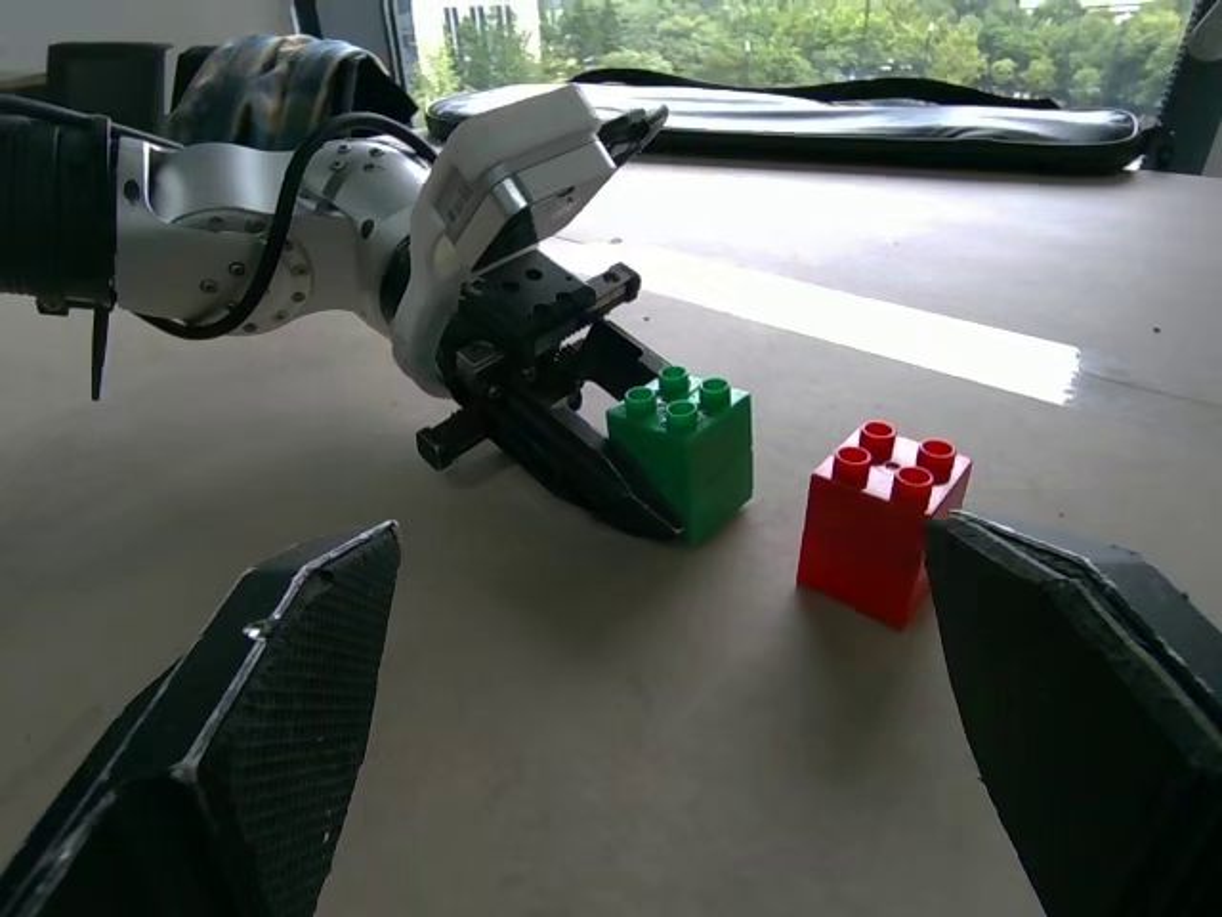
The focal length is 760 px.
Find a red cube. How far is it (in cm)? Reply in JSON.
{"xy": [875, 491], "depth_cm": 18.8}
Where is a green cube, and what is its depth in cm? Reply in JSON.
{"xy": [680, 425], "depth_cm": 21.5}
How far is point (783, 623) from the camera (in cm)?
19.6
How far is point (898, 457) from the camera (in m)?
0.198
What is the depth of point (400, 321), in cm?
25.1
